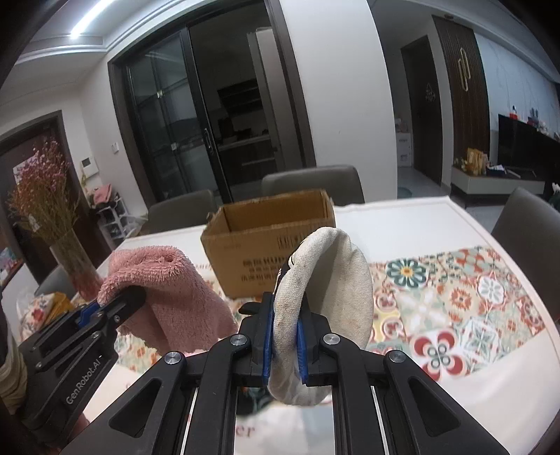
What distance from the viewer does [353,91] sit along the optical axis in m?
1.08

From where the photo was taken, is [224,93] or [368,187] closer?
[368,187]

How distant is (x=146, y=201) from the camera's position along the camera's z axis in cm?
170.7

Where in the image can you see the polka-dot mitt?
[333,280]

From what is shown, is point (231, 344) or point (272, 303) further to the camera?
point (272, 303)

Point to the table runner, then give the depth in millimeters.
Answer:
[455, 308], 281 millimeters

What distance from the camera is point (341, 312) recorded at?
0.399 ft

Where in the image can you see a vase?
[75, 266]

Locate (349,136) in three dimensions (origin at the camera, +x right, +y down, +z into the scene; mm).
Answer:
(433, -692, 1260)

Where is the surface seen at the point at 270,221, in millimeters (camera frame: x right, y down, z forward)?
(-29, -45, 484)

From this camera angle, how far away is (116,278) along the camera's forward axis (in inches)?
4.68

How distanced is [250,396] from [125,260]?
230 mm

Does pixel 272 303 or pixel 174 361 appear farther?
pixel 272 303

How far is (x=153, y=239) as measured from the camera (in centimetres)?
80.0

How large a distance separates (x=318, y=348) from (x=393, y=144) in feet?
5.07

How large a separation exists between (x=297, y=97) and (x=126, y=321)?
1437 mm

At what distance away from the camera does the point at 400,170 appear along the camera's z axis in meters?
2.98

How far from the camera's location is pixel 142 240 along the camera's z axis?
2.677 ft

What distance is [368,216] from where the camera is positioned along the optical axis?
0.60 meters

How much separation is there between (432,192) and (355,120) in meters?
1.72
